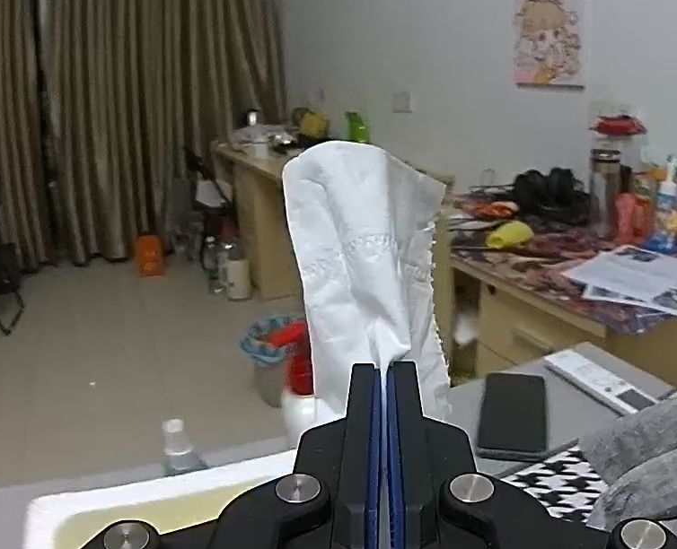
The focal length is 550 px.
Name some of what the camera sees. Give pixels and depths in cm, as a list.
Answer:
- white tissue (367, 256): 13.5 cm
- foam box (71, 517): 24.6 cm

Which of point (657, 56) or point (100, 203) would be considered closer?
point (657, 56)

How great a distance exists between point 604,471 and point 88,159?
360.8 cm

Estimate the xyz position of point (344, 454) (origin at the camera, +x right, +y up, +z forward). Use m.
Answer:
(0.001, -0.031, 0.093)

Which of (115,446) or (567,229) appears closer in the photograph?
(567,229)

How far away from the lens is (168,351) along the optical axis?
2.28 m

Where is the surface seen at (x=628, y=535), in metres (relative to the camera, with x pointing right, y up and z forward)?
(0.040, -0.038, 0.064)

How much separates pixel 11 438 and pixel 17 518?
1.53 meters

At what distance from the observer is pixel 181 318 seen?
8.461ft

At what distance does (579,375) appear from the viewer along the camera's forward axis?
612 mm

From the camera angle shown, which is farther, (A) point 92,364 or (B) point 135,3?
(B) point 135,3

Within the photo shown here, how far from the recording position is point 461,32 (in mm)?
1803

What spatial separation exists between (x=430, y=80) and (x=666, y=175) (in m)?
1.15

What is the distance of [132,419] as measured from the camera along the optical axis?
70.81 inches

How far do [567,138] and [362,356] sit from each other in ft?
5.04

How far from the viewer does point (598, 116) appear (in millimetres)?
1331

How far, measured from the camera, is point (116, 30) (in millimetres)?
3073

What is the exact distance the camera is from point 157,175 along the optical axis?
346.8 centimetres
